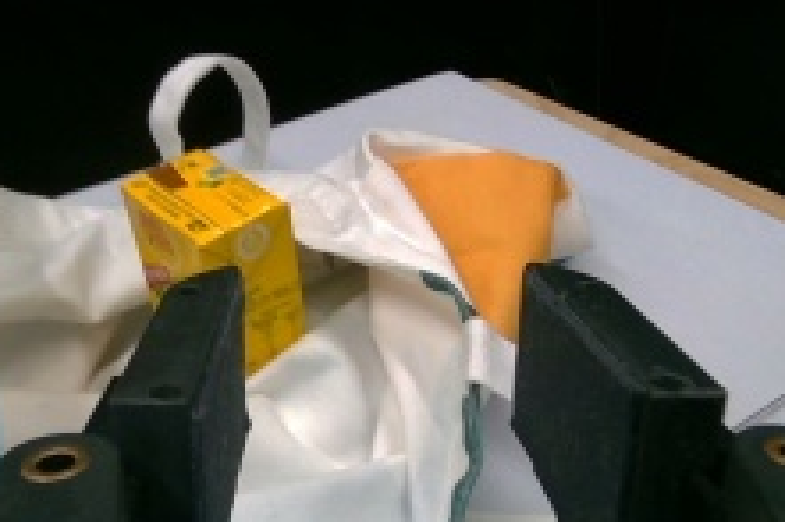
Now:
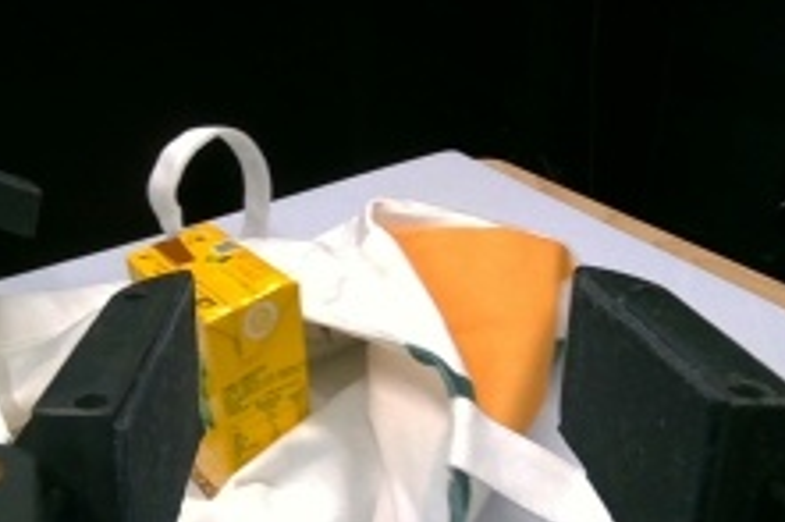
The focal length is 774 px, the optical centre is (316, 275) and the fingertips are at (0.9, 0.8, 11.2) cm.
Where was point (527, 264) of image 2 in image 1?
[521, 187]
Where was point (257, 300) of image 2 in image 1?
[248, 222]
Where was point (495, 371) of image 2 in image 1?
[492, 289]
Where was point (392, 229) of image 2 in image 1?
[390, 159]
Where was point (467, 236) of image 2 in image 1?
[461, 162]
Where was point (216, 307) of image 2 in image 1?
[209, 230]
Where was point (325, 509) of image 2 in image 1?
[330, 418]
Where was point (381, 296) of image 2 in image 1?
[385, 225]
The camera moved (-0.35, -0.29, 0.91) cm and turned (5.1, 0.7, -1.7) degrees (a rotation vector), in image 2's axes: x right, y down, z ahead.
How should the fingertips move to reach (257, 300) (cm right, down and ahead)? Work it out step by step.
In image 1: (248, 222)
Lens distortion: small, but the point shifts too little to triangulate reliably
Depth by eye ≈ 27.1 cm
Right of the camera = (x - centre x) * depth / focal length = (257 - 316) * 27.1 / 774 = -2.1 cm
Down from the camera = (y - centre y) * depth / focal length = (300 - 275) * 27.1 / 774 = 0.9 cm
From the fingertips = (right, down, depth) - fingertips = (-2.1, 0.9, 27.1) - (0.9, 0.8, 11.2) = (-3.0, 0.1, 15.9) cm
Between the fingers? no
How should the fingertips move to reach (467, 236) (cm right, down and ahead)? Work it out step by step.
In image 1: (461, 162)
Lens distortion: small, but the point shifts too little to triangulate reliably
Depth by eye ≈ 35.0 cm
Right of the camera = (x - centre x) * depth / focal length = (467 - 316) * 35.0 / 774 = 6.8 cm
Down from the camera = (y - centre y) * depth / focal length = (236 - 275) * 35.0 / 774 = -1.8 cm
From the fingertips = (right, down, depth) - fingertips = (6.8, -1.8, 35.0) - (0.9, 0.8, 11.2) = (5.9, -2.6, 23.8) cm
Between the fingers? no
